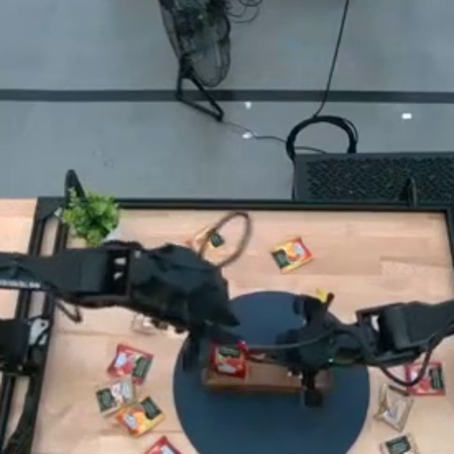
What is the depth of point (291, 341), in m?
0.755
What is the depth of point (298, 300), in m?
0.825
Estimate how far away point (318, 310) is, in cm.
84.7
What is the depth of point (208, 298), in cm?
70.9
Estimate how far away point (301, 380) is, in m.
0.802
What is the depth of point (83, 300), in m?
0.666
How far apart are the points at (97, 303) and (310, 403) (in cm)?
34.4
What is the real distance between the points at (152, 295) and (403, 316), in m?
0.336
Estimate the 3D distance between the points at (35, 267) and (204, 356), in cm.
24.7
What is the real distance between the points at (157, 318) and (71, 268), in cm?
13.8
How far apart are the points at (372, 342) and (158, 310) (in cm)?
29.5
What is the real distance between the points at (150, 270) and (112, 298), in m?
0.061
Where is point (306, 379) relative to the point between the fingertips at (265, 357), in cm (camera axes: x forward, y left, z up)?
-7.2, -6.1, -2.2
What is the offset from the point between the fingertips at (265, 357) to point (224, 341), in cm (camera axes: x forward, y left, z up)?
-8.9, 6.5, 3.8
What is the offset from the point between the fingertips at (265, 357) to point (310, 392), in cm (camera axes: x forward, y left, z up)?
-9.0, -6.4, -3.9
